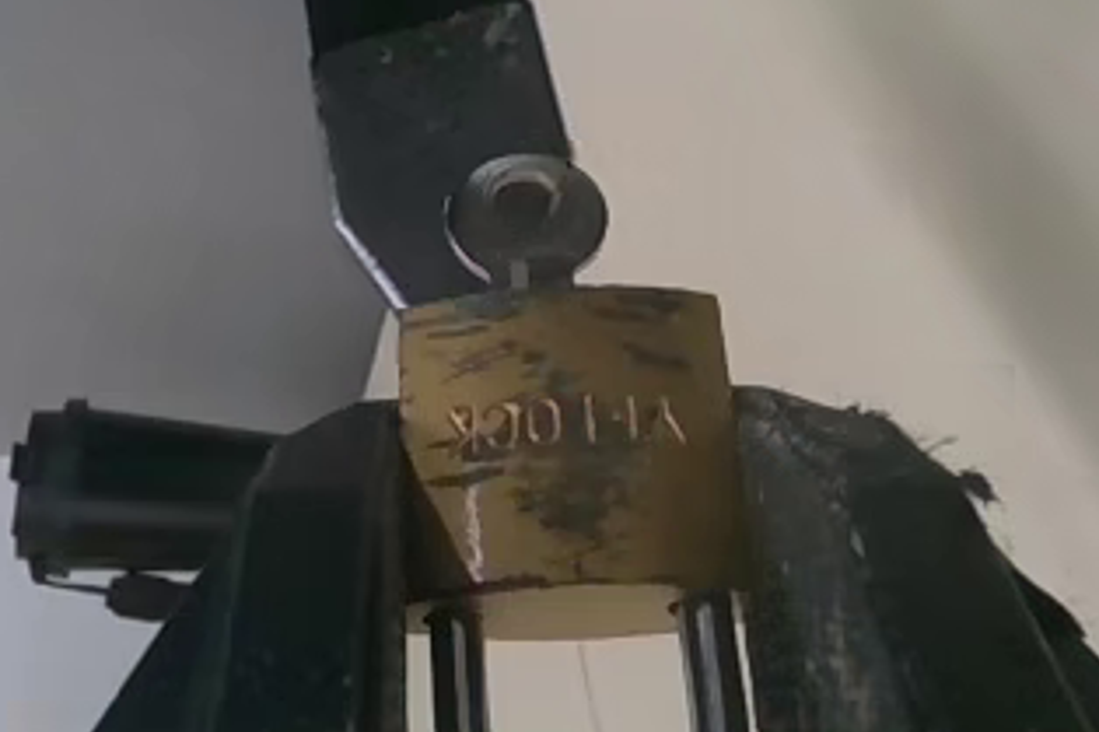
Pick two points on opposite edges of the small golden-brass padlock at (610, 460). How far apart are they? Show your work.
Real size ~ 2.1 cm
Edges: (415, 469), (733, 455)
Size in the image = sqrt((733 - 415)**2 + (469 - 455)**2) = 318 px
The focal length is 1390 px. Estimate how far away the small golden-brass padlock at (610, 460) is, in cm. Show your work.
Depth = focal length * real size / size in the image = 1390 * 2.1 / 318 = 9.2 cm
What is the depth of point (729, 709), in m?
0.095
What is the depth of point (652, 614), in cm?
9.6
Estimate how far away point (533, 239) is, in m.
0.112
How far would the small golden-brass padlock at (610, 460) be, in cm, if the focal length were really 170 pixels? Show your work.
Depth = focal length * real size / size in the image = 170 * 2.1 / 318 = 1.1 cm
